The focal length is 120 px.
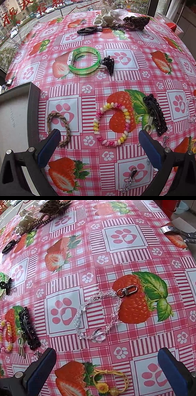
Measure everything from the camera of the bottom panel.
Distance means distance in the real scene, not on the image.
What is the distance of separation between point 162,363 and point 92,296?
134mm

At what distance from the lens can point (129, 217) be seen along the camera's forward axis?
8.82 inches

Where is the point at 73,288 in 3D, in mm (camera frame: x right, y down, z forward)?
(-40, -17, 198)

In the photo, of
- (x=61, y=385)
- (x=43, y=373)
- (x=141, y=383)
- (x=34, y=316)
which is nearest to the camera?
(x=43, y=373)

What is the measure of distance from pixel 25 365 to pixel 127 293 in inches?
9.27

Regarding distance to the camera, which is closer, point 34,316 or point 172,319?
point 172,319

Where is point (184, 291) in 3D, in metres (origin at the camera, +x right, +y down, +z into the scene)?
(0.140, -0.015, 0.159)

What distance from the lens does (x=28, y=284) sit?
227 mm

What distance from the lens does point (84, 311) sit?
0.183m

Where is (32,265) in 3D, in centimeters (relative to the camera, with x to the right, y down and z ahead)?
(-14.8, -7.7, 23.9)

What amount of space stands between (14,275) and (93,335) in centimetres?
25.1

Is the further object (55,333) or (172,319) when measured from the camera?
(55,333)

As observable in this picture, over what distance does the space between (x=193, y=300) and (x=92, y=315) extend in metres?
0.170

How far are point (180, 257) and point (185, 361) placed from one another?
0.183m

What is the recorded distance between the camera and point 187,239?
21.0 cm

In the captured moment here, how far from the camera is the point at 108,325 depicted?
0.554 feet

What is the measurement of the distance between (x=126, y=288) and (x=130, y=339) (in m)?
0.075

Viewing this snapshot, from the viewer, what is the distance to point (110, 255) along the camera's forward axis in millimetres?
201

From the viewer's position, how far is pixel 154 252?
18.8cm

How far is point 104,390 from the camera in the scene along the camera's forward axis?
136 millimetres

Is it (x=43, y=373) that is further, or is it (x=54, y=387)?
(x=54, y=387)

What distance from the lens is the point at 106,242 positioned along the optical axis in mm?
212

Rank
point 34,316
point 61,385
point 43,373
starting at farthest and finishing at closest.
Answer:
1. point 34,316
2. point 61,385
3. point 43,373
